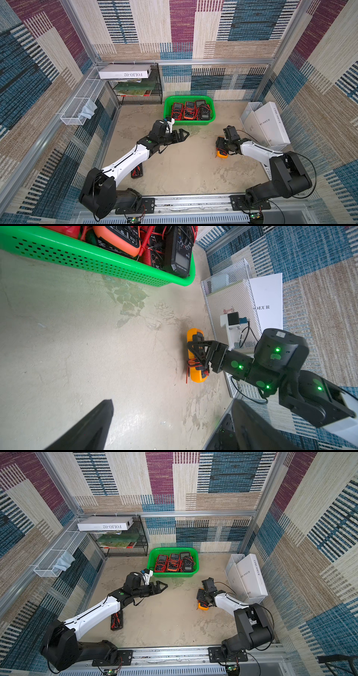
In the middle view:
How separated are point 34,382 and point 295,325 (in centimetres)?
75.6

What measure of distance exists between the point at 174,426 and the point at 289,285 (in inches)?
25.18

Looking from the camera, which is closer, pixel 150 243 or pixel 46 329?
pixel 46 329

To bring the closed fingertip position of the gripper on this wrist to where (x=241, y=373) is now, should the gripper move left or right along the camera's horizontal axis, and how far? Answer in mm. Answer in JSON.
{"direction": "right", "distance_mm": 156}

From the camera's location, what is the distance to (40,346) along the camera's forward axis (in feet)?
0.563

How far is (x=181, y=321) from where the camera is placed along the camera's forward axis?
40.4 cm

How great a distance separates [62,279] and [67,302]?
0.035 m

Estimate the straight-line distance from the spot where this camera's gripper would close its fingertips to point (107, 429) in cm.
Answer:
4.8

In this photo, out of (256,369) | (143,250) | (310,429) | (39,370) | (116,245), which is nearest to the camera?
(39,370)

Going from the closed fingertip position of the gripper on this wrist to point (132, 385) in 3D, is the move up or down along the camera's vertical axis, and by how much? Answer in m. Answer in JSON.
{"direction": "down", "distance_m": 0.046}

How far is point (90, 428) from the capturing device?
0.070 m

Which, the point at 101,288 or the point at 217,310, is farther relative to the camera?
the point at 217,310

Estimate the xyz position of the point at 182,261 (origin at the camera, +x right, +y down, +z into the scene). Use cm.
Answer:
(1.9, -14.2, 25.9)

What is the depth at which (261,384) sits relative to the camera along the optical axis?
0.260 metres

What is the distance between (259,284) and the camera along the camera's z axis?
0.460 m

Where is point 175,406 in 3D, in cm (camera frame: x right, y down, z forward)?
(0.7, 17.4, 32.4)

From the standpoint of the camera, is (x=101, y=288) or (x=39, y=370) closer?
(x=39, y=370)

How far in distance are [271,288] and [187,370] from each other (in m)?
0.408

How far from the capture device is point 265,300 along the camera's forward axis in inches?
18.02

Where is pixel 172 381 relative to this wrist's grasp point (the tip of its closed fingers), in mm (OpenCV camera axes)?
(-2, 66, 236)

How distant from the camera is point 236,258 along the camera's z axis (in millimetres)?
618

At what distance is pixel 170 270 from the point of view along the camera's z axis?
0.823ft

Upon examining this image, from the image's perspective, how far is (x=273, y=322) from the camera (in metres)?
0.451

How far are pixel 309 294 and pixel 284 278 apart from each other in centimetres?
10.2

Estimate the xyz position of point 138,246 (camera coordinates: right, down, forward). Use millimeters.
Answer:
(-61, -146, 221)

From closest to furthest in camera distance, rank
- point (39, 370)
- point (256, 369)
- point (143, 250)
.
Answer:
point (39, 370)
point (143, 250)
point (256, 369)

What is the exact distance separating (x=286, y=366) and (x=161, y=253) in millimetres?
320
